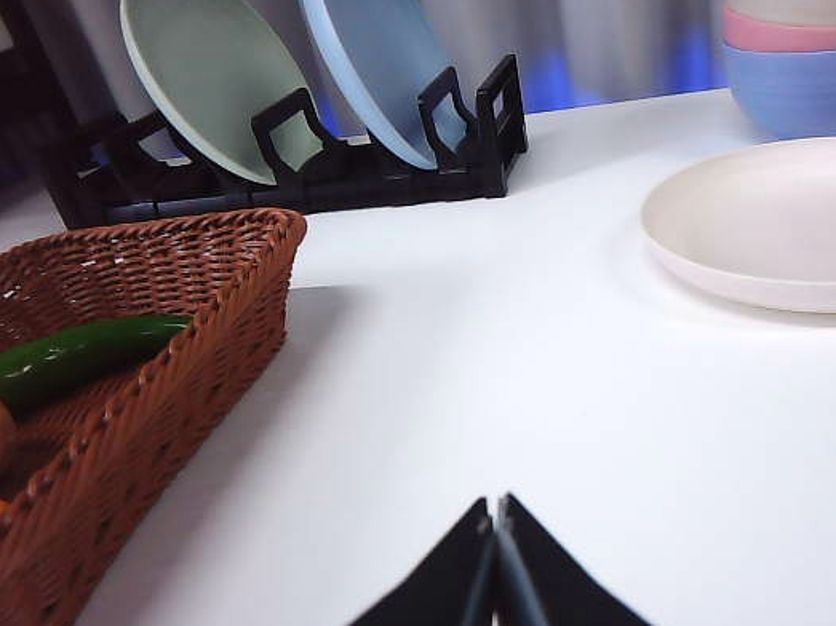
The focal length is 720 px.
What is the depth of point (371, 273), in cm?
49.4
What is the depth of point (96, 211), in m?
0.651
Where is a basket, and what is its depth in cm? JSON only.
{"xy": [98, 454], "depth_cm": 25.3}
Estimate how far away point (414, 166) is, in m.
0.583
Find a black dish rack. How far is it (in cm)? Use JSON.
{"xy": [103, 179], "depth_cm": 67.1}
